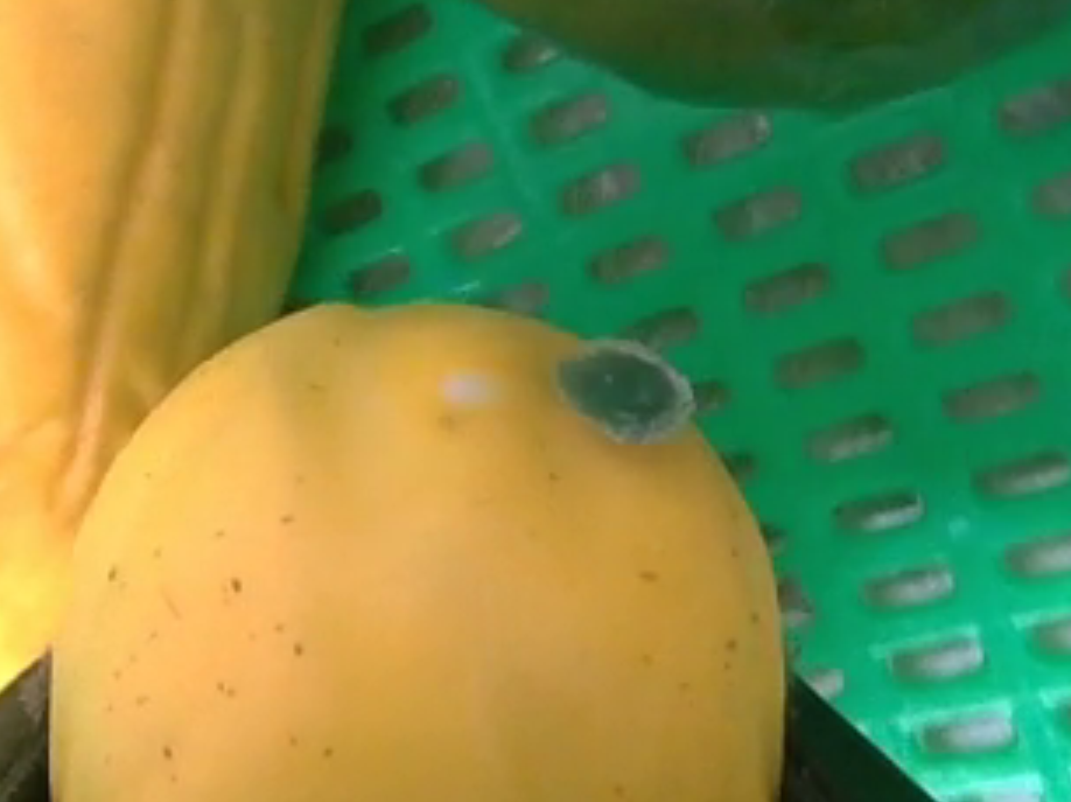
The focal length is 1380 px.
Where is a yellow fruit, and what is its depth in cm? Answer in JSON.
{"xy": [421, 646], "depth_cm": 6.4}
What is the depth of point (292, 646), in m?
0.065
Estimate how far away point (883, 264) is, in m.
0.111
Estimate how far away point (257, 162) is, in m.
0.106
